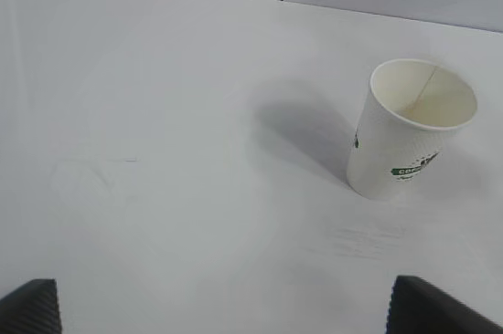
**Can I get the width of the cup, in millimetres? Roughly is fine. Format: JSON**
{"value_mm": 81}

